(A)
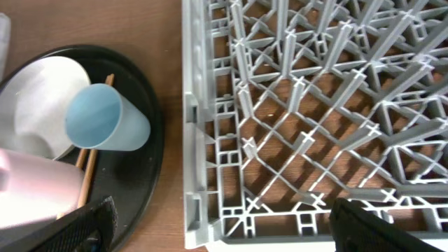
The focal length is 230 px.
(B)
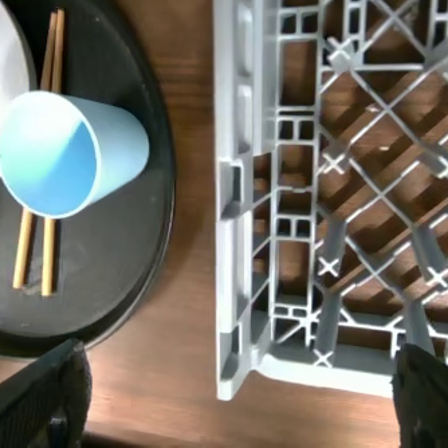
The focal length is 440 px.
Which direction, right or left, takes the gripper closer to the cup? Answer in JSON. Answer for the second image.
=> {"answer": "left"}
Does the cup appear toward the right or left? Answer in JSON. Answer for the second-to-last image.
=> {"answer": "left"}
